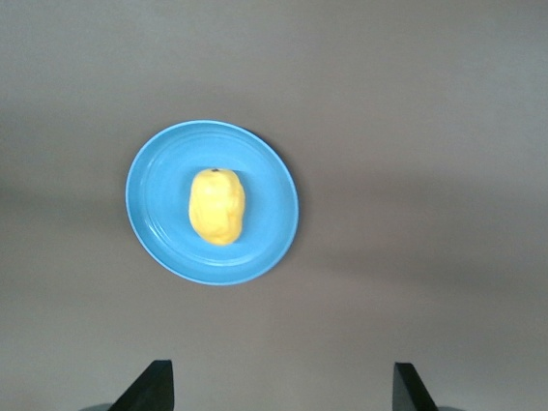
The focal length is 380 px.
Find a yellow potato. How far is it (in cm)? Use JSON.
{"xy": [217, 192], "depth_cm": 39.7}
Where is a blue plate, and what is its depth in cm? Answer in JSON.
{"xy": [189, 147], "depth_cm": 42.2}
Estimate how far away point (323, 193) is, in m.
0.448
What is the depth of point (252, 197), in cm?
44.3
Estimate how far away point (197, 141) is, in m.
0.418
